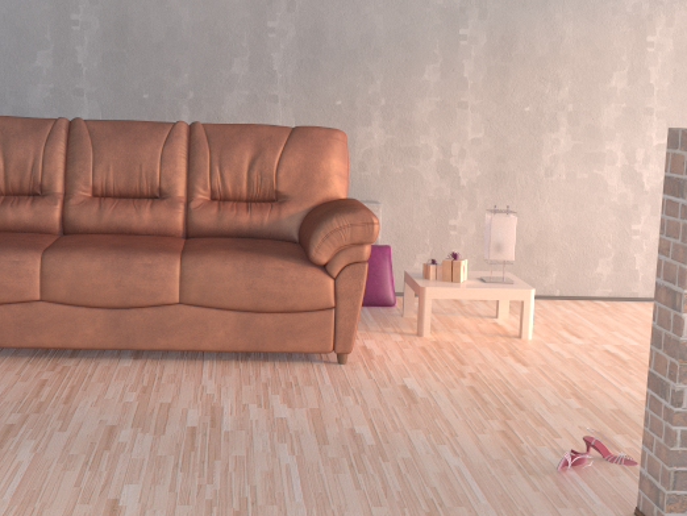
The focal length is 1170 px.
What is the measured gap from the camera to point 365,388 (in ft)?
14.7

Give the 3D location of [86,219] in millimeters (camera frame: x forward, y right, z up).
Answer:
(5237, -1161, 175)

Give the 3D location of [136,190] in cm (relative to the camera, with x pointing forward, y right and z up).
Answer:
(536, -96, 31)

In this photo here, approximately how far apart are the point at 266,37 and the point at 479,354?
2248 millimetres

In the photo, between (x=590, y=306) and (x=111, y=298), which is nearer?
(x=111, y=298)

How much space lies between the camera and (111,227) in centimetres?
524

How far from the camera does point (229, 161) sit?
5.40 metres

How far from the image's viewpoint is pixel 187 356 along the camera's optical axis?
4.91 metres

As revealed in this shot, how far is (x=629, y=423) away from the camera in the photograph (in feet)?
13.6

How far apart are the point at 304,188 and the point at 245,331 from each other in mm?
919

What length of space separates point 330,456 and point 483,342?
1937 millimetres

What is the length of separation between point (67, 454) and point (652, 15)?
439cm

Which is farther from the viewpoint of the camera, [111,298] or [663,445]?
[111,298]

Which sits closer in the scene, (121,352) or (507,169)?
(121,352)

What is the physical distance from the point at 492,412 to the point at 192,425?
109 centimetres

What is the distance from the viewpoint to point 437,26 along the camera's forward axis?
6423 mm

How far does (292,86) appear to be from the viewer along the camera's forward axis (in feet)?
21.0

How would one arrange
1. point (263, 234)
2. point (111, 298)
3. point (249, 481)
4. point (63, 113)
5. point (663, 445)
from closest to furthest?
1. point (663, 445)
2. point (249, 481)
3. point (111, 298)
4. point (263, 234)
5. point (63, 113)

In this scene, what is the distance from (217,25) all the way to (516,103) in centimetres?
170

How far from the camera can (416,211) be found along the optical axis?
21.5 feet

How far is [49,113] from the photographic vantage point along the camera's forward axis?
6.29 meters

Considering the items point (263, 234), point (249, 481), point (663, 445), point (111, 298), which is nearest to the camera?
point (663, 445)

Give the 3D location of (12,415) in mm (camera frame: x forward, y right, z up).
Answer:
(3928, -1126, -535)
